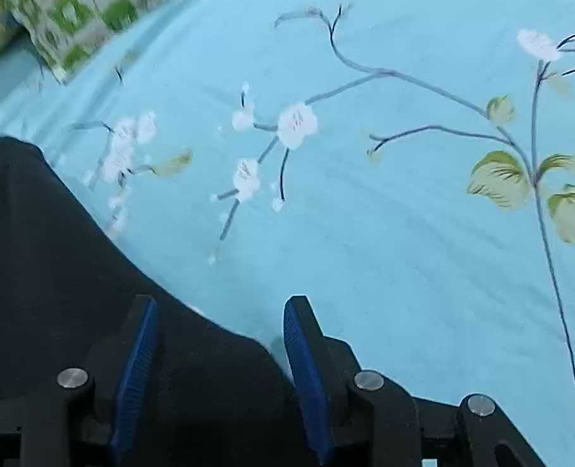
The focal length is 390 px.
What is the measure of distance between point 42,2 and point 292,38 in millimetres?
280

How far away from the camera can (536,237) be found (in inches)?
5.83

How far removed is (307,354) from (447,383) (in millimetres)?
74

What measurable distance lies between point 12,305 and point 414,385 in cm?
20.1

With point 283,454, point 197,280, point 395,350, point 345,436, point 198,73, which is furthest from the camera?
point 198,73

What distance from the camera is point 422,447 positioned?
7.4 cm

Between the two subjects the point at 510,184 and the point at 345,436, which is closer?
the point at 345,436

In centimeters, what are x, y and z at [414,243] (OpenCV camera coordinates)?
(5.6, 0.5, 16.5)

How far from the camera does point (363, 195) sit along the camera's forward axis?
18.3 cm

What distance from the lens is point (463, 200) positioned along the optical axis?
0.167 m

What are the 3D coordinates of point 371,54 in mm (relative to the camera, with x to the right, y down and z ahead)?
(57, -111, 224)

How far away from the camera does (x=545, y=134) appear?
0.550 feet

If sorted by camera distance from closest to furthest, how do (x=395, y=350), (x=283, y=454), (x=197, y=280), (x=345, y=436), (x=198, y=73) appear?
(x=345, y=436), (x=283, y=454), (x=395, y=350), (x=197, y=280), (x=198, y=73)

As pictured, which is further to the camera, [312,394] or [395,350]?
[395,350]

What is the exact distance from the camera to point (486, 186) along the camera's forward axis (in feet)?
0.546

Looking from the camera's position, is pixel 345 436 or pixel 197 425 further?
pixel 197 425

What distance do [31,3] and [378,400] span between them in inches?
18.08

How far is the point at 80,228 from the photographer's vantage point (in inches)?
7.34

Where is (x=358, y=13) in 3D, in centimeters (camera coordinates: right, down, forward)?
(5.7, -15.5, 24.5)

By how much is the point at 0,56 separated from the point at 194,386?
1.700 ft

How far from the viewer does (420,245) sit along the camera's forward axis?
0.164 m

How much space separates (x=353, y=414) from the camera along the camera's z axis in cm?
8.0

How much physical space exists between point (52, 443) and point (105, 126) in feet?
0.864
